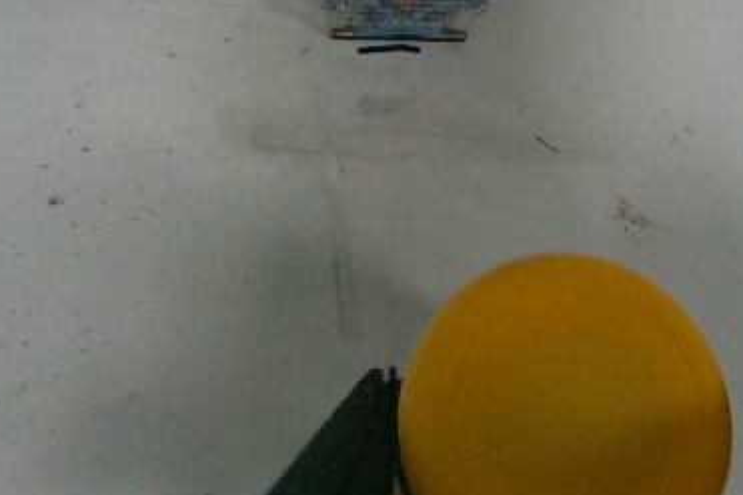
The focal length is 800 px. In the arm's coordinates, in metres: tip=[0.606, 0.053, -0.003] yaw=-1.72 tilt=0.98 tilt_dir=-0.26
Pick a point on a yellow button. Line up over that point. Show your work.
Yellow button: at (565, 425)
Going straight down, the gripper lands at: (544, 376)
Offset right in the picture ≈ -0.001 m
Offset up in the picture ≈ -0.008 m
Picture right, in the arm's axes = (cos(yaw), sin(yaw)) = (cos(-1.72), sin(-1.72)) = (-0.149, -0.989)
Picture up, in the arm's axes = (-sin(yaw), cos(yaw)) = (0.989, -0.149)
Move = offset right · picture right + offset up · picture up = -0.001 · (-0.149, -0.989) + (-0.008) · (0.989, -0.149) = (-0.008, 0.002) m
Goal = tip + move = (0.606, 0.053) + (-0.008, 0.002) = (0.598, 0.055) m
Length of the move = √((-0.008)² + 0.002²) = 0.008 m
Lined up before the move (within 0.02 m)? 0.008 < 0.02, so yes
